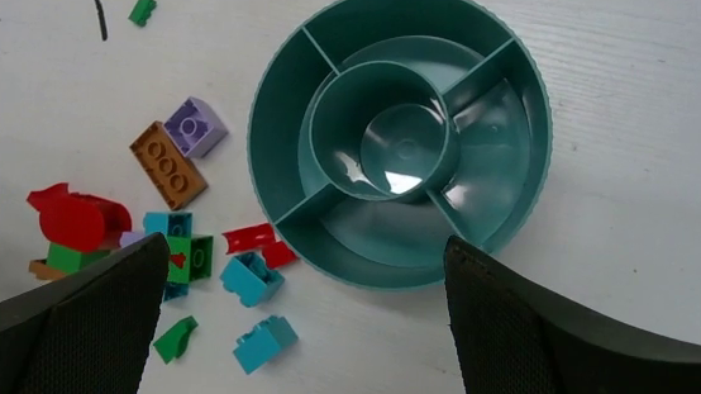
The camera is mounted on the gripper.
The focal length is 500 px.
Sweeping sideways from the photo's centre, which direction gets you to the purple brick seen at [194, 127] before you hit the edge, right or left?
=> left
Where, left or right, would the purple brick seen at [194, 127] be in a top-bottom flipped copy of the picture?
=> left
